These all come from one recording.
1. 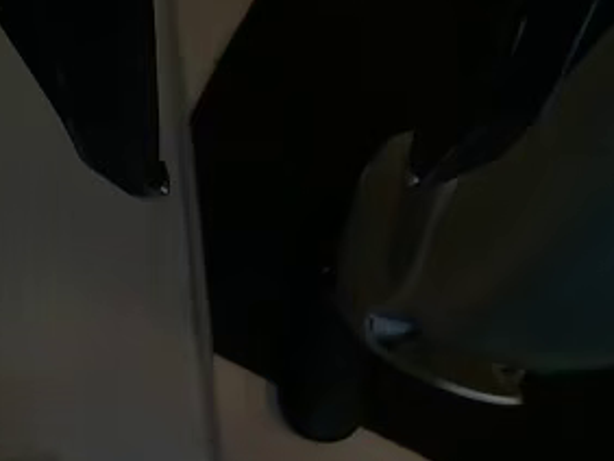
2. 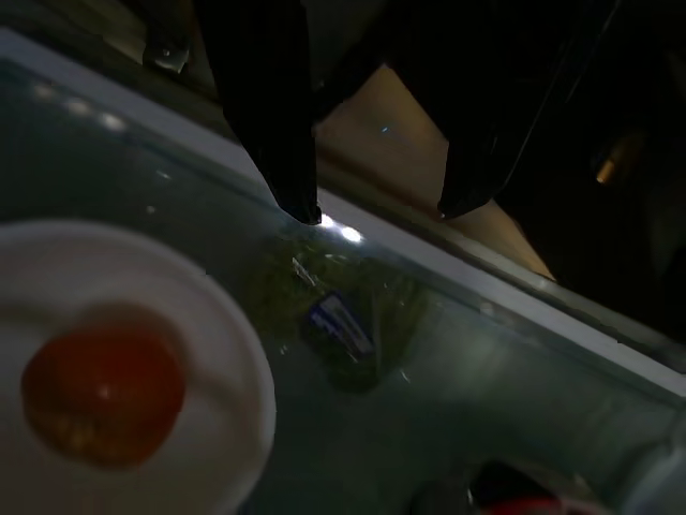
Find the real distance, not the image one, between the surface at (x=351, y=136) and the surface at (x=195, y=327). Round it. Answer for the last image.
35 centimetres

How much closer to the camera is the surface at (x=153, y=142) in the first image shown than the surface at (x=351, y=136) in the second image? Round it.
40 centimetres

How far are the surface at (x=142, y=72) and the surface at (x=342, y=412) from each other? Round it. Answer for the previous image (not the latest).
58 centimetres

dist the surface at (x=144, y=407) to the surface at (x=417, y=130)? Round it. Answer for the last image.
42 centimetres

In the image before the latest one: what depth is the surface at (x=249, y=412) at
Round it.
65 centimetres

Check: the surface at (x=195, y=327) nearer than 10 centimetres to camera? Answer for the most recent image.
no

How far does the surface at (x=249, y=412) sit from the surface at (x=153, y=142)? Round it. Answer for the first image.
57 centimetres

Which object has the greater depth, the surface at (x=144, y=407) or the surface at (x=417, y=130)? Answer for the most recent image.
the surface at (x=417, y=130)

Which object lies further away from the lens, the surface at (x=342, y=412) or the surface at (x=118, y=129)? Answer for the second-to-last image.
the surface at (x=342, y=412)

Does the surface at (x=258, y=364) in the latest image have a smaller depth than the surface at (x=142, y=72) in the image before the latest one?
no

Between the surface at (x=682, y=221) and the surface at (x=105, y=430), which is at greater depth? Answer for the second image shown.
the surface at (x=682, y=221)

